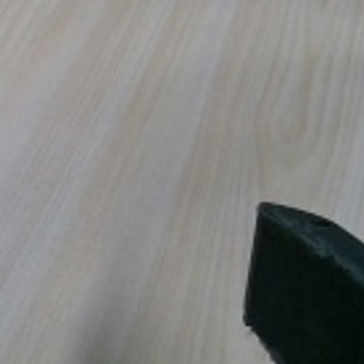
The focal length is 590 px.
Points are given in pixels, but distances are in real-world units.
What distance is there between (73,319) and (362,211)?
0.368ft

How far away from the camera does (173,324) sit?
7.10 inches

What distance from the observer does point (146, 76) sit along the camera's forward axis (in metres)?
0.253

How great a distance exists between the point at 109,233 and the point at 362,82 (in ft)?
0.459

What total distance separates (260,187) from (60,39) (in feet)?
0.359

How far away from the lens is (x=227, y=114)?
24.7 cm

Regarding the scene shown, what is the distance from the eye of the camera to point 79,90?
239 millimetres

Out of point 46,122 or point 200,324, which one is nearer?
point 200,324

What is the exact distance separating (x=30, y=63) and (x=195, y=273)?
0.382ft

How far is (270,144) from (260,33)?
0.233ft

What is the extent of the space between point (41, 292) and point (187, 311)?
45 mm

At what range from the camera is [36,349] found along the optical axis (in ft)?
0.538

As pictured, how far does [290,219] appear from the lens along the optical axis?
0.103 metres

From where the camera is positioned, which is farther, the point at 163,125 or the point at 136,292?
the point at 163,125

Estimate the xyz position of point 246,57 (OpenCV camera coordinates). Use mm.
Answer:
(26, -54, 274)

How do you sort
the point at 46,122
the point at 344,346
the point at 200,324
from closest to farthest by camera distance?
1. the point at 344,346
2. the point at 200,324
3. the point at 46,122

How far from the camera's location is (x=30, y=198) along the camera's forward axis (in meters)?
0.198

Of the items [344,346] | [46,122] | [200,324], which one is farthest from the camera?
[46,122]

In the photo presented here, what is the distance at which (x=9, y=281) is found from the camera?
17.6cm

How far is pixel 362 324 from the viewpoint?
0.082m

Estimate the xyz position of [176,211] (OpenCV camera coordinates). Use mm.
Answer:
(-3, 10, 209)

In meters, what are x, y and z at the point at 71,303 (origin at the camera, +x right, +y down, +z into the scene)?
(-0.034, 0.037, 0.176)

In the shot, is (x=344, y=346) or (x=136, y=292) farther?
(x=136, y=292)
